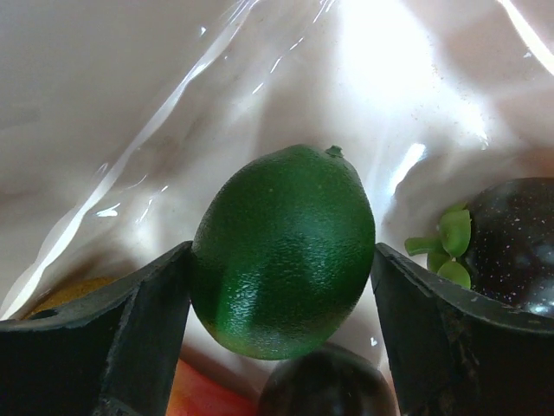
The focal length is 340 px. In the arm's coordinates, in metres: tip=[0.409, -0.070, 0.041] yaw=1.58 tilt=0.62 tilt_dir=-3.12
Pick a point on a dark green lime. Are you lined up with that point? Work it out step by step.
Dark green lime: pixel (281, 243)
Where the gripper would land if lowered straight down: (283, 252)
Gap right in the image ~ 0.001 m
Gap up in the image ~ 0.018 m
Image right, in the arm's axes = (cos(yaw), sin(yaw)) = (cos(1.58), sin(1.58)) = (-0.009, 1.000)
Image up, in the arm's axes = (-sin(yaw), cos(yaw)) = (-1.000, -0.009)
Move = gap right * image right + gap up * image up = 0.001 * (-0.009, 1.000) + 0.018 * (-1.000, -0.009) = (-0.018, 0.001) m
Target = tip + move = (0.409, -0.070) + (-0.018, 0.001) = (0.391, -0.069) m
Distance to move = sqrt((-0.018)**2 + 0.001**2) = 0.018 m
Lined up (within 0.02 m)? 0.018 < 0.02, so yes
